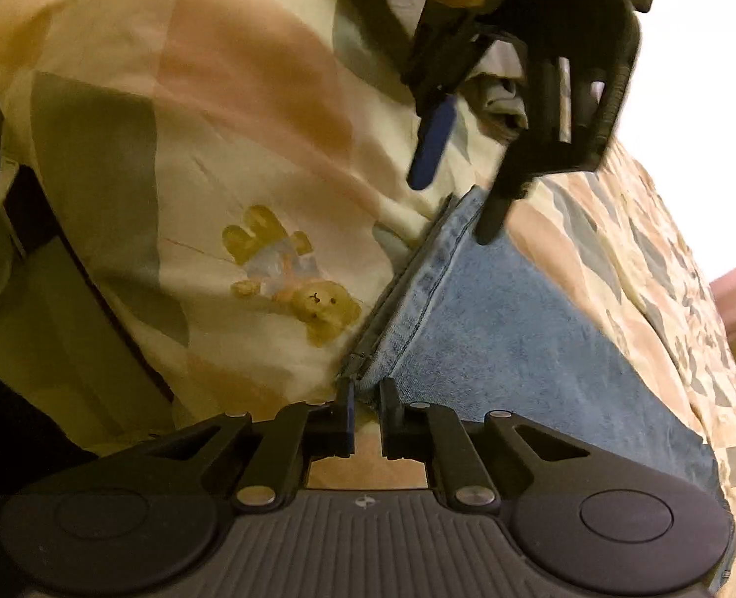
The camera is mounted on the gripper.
the jeans located at <509, 335> distance from viewpoint (cm) = 19.9
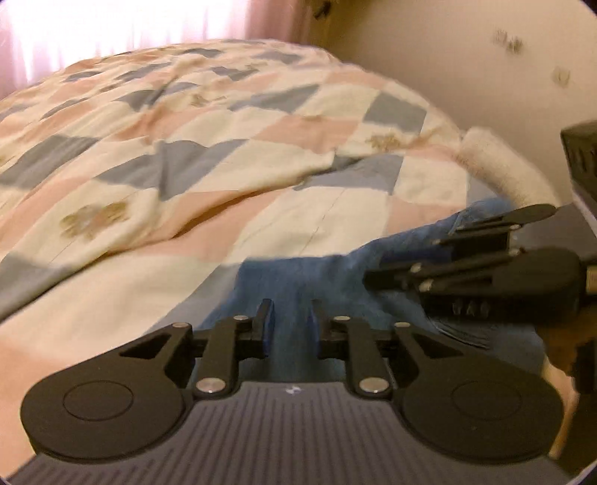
the blue knit garment located at <317, 272> distance from viewpoint (cm) = 18.7
